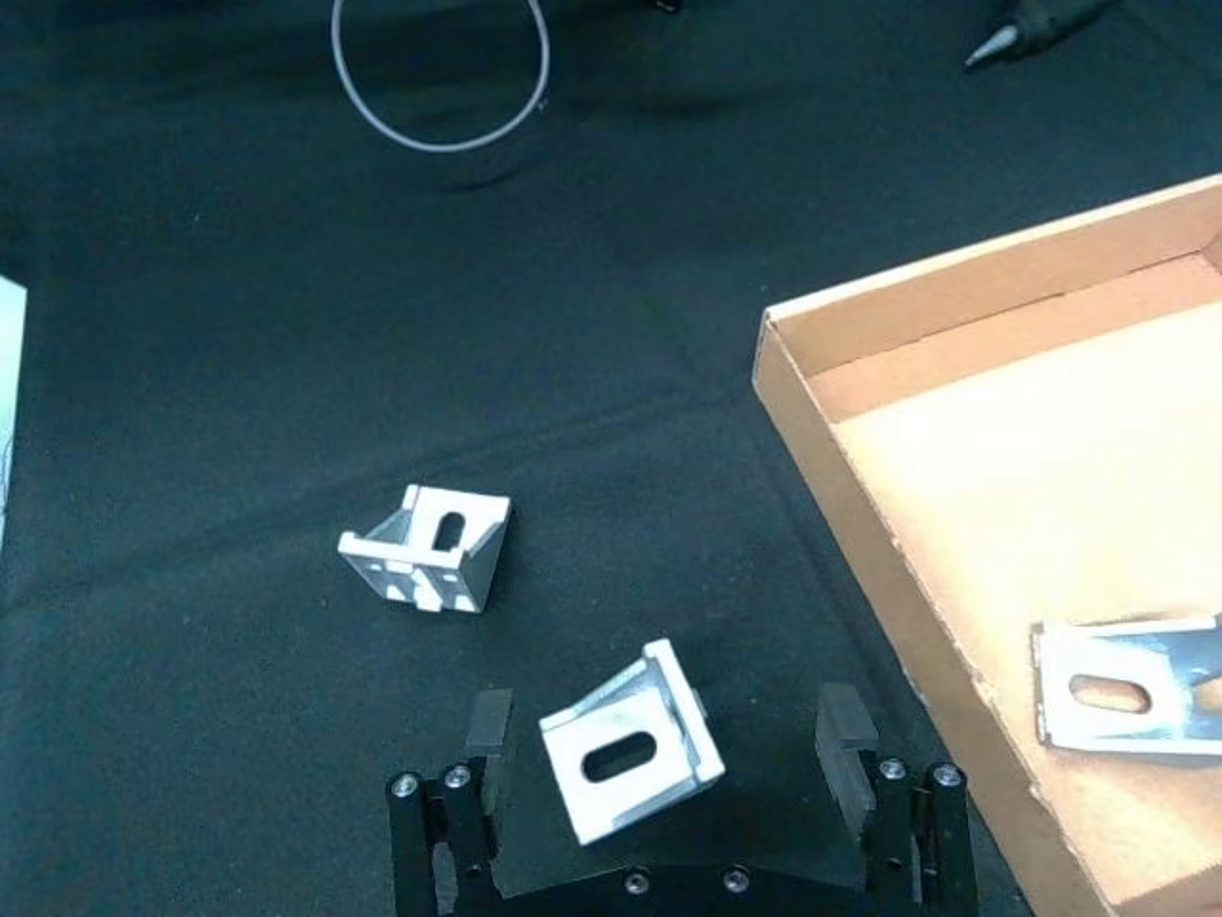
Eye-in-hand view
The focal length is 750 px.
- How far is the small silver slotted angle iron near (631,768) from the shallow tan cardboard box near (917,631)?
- 90 mm.
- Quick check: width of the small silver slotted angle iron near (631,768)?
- 36 mm.
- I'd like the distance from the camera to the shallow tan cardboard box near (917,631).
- 209 mm.
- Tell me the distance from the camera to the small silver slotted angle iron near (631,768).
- 215 mm.
